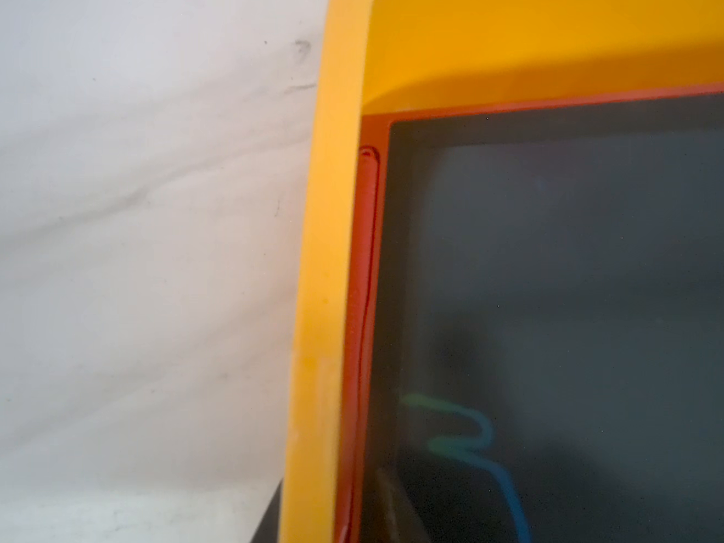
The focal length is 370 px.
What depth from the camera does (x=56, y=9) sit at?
0.118 metres

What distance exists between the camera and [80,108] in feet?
0.381

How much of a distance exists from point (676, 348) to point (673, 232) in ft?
0.087

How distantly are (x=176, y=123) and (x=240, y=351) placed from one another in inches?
2.97

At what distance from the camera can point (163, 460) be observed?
0.359 feet

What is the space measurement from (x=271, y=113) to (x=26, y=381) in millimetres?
111

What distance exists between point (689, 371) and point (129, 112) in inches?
6.86

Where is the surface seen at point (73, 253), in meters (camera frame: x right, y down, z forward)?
(-0.090, -0.005, 0.110)

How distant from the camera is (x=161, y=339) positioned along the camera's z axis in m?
0.114

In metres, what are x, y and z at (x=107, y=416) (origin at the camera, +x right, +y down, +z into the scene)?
(-0.078, 0.042, 0.107)

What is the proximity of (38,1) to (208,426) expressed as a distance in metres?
0.140

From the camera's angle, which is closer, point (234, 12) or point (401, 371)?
point (401, 371)

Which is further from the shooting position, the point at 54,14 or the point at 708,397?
the point at 54,14

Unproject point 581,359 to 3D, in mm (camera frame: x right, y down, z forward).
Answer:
(56, 21, 98)

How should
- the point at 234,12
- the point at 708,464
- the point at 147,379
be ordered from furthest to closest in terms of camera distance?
the point at 234,12 > the point at 147,379 > the point at 708,464

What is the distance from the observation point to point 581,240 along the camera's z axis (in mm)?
99

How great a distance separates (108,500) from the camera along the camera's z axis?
0.341 ft

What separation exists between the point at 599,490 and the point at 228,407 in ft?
0.349

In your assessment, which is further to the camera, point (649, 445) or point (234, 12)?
point (234, 12)

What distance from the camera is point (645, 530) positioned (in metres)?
0.092

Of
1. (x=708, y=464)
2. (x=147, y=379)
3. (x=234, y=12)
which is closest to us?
(x=708, y=464)

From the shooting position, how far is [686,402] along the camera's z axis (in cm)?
9.3

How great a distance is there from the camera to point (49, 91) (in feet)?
0.374
